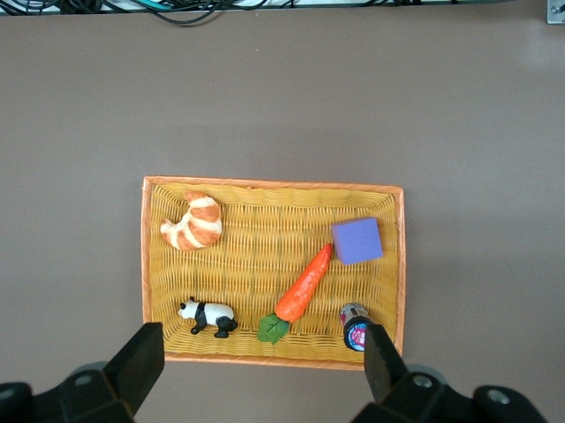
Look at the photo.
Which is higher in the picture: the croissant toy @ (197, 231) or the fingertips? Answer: The croissant toy @ (197, 231) is higher in the picture.
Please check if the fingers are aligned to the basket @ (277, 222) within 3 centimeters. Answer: yes
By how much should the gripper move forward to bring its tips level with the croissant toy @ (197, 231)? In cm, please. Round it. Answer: Approximately 37 centimeters.
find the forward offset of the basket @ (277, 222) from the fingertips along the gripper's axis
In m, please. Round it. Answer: 0.41 meters in the pointing direction.
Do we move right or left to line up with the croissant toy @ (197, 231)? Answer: left
